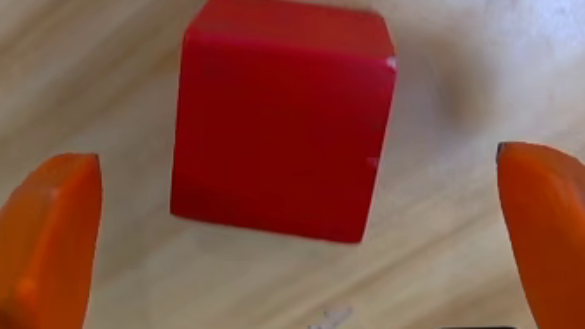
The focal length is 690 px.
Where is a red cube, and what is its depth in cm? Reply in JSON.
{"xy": [281, 114], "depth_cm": 13.1}
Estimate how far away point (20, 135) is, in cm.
18.3
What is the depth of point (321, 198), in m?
0.137
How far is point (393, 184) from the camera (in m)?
0.179
